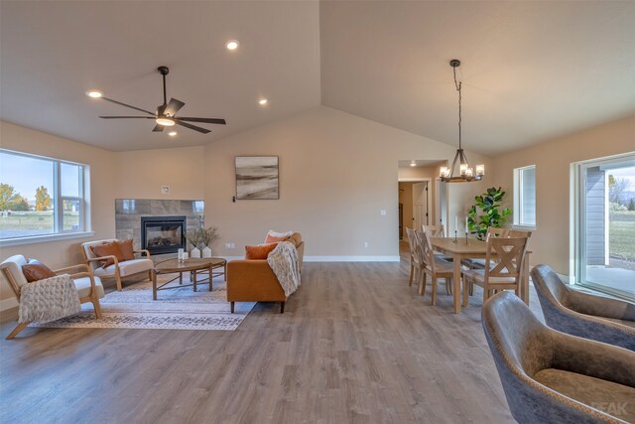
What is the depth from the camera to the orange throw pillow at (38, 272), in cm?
302.3
